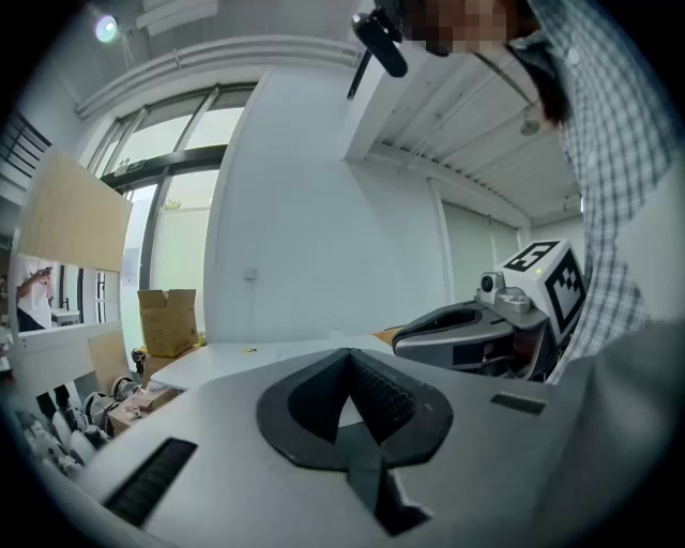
table pixel ... (231, 356)
